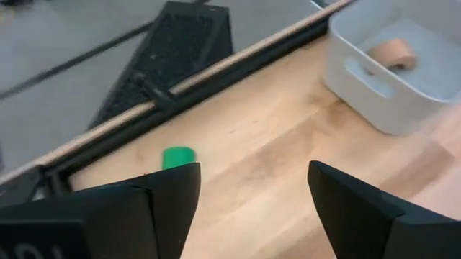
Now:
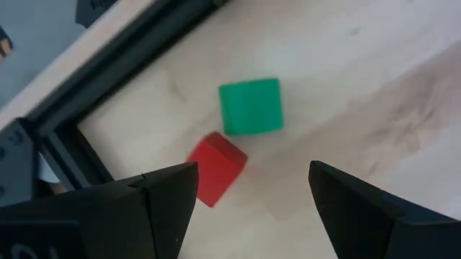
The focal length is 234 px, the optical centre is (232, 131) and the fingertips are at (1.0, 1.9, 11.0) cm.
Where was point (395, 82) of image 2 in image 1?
[251, 154]
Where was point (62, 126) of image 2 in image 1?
[62, 172]
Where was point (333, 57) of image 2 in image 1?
[222, 142]
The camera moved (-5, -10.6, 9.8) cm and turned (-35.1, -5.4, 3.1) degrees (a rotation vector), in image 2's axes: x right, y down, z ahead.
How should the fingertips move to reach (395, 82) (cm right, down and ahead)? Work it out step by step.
Same point in image 1: (251, 154)
Lens distortion: small
With the camera's turn undone = (251, 154) rotated by (35.1, 5.4, -3.1) degrees = (276, -4)
Disparity in x = 276 - 395 = -119 px
Pixels from centre = 276 - 232 = 44 px
Depth = (focal length * move right - pixels from centre * move ahead) / disparity = (234 * (-5) - 44 * 9.8) / (-119) = (-1170 - 431.2) / (-119) = -1601.2 / (-119) = 13.5 cm
Right of the camera = (x - centre x) * depth / focal length = (395 - 232) * 13.5 / 234 = 9.4 cm
Down from the camera = (y - centre y) * depth / focal length = (82 - 131) * 13.5 / 234 = -2.8 cm
Offset = (right, down, depth) - fingertips = (9.4, -2.8, 13.5) - (1.0, 1.9, 11.0) = (8.4, -4.7, 2.5) cm
Between the fingers? no
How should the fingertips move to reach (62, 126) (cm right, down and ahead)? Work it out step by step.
Same point in image 1: (62, 172)
Lens distortion: small
With the camera's turn undone = (62, 172) rotated by (35.1, 5.4, -3.1) degrees = (82, 33)
Disparity in y = 33 - 126 = -93 px
Pixels from centre = 33 - 131 = -98 px
Depth = (focal length * move down - pixels from centre * move ahead) / disparity = (234 * (-10.6) - (-98) * 9.8) / (-93) = (-2480.4 - (-960.4)) / (-93) = -1520 / (-93) = 16.3 cm
Right of the camera ≈ -12.0 cm
Down from the camera ≈ -0.4 cm
Offset = (right, down, depth) - fingertips = (-12.0, -0.4, 16.3) - (1.0, 1.9, 11.0) = (-13.0, -2.3, 5.3) cm
Between the fingers? no
